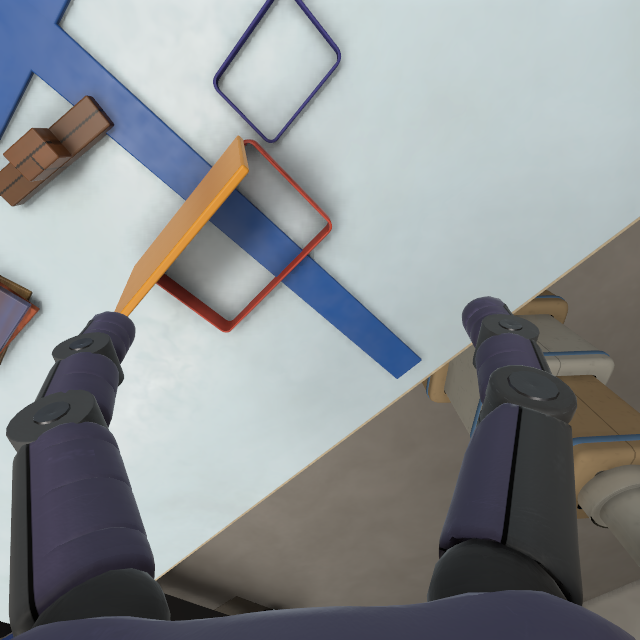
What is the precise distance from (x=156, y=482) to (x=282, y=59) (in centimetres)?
67.6

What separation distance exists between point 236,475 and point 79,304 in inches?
15.32

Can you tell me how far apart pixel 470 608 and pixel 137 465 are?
68.5 centimetres

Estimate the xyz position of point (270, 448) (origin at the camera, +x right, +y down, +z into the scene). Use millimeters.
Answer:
(-87, 225, 592)

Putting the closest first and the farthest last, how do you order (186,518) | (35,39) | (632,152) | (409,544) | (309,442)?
1. (35,39)
2. (632,152)
3. (309,442)
4. (186,518)
5. (409,544)

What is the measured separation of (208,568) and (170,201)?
8.691 ft

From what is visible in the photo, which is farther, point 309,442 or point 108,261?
point 309,442

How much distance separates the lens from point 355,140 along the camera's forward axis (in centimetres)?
37.1

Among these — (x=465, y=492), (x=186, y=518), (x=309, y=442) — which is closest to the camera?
(x=465, y=492)

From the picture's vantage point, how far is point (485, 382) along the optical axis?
96 millimetres

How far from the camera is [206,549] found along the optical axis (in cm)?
214.6

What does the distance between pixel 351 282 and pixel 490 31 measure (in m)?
0.291

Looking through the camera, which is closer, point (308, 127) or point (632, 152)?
point (308, 127)

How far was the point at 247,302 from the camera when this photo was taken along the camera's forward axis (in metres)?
0.456

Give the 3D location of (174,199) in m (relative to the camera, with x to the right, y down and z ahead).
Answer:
(-0.168, -0.139, 0.389)

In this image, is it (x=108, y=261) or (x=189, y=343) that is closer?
(x=108, y=261)

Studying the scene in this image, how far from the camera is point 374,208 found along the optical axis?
406 mm

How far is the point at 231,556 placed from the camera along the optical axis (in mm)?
2199

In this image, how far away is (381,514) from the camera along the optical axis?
2070 millimetres

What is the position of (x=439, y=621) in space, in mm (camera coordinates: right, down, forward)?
(14, 35, 39)

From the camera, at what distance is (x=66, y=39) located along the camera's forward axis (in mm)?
313

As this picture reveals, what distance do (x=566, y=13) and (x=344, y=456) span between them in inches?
70.91

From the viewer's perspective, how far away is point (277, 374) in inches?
20.32
